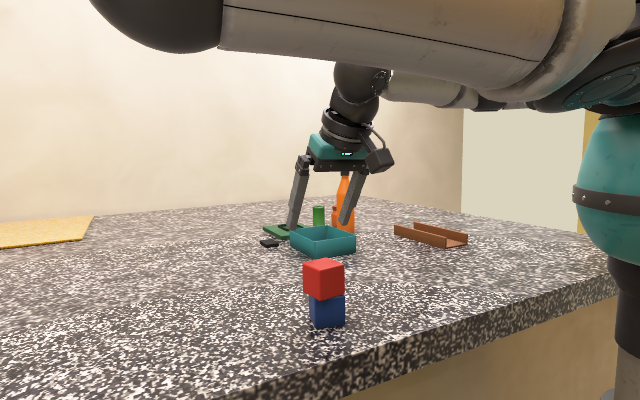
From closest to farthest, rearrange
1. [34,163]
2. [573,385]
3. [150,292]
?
1. [150,292]
2. [573,385]
3. [34,163]

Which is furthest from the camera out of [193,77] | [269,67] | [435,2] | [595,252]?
[269,67]

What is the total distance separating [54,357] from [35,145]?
1507mm

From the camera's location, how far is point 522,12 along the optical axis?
0.210 metres

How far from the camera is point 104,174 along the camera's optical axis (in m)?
1.780

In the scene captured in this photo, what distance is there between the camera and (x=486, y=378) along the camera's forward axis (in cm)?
73.0

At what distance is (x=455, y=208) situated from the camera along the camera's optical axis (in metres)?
2.887

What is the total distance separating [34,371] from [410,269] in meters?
0.695

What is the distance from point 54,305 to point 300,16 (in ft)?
2.530

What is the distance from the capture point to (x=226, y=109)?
2010mm

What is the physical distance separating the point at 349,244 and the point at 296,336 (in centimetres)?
44.8

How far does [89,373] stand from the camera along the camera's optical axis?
1.574ft

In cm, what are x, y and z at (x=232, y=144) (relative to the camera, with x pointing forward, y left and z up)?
(204.5, 48.1, 30.5)

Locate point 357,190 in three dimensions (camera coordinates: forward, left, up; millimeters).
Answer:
(565, -57, 14)

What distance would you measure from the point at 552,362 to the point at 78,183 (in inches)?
75.96

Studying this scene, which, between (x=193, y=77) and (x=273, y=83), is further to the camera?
(x=273, y=83)

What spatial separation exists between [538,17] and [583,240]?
3.608 ft

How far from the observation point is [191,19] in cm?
17.0

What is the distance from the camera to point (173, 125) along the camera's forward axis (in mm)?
1897

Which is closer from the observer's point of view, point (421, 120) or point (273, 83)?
point (273, 83)

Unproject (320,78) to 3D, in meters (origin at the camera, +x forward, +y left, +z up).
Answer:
(2.245, -0.003, 0.733)

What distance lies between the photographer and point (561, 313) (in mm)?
737

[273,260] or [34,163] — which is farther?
[34,163]
